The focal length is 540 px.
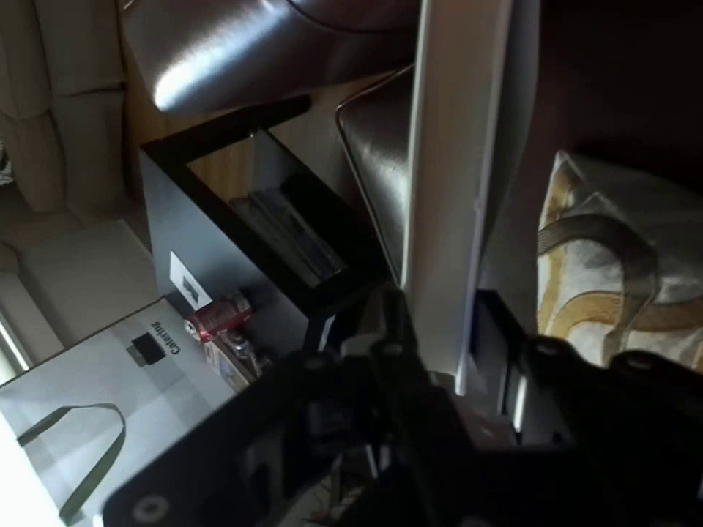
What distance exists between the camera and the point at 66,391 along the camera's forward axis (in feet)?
3.72

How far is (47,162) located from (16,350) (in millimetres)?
725

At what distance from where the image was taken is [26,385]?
1129 millimetres

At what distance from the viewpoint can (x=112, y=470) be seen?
3.451 ft

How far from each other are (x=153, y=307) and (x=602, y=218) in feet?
3.79

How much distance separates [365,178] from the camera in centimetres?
62.1

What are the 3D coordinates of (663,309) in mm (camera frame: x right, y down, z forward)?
(163, 24, 287)

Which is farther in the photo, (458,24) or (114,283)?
(114,283)

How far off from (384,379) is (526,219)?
0.43 meters

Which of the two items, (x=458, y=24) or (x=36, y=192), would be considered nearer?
(x=458, y=24)

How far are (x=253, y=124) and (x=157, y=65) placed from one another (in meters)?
0.73

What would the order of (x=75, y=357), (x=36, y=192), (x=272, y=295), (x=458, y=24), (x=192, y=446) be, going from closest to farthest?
1. (x=192, y=446)
2. (x=458, y=24)
3. (x=272, y=295)
4. (x=75, y=357)
5. (x=36, y=192)

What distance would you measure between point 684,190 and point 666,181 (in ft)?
0.05

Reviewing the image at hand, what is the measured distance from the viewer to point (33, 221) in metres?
2.14

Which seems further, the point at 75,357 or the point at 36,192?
the point at 36,192

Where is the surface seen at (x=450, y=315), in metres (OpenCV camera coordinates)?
(0.030, 0.015, 0.161)

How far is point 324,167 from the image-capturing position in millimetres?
1299

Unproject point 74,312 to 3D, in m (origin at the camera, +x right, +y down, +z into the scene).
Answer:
(-1.126, 0.201, 2.150)

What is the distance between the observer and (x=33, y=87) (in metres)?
1.70

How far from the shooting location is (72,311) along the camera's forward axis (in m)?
2.15

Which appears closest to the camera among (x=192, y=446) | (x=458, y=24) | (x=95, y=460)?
(x=192, y=446)

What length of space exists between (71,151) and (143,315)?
1044 millimetres

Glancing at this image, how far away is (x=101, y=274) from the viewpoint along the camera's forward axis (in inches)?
89.50
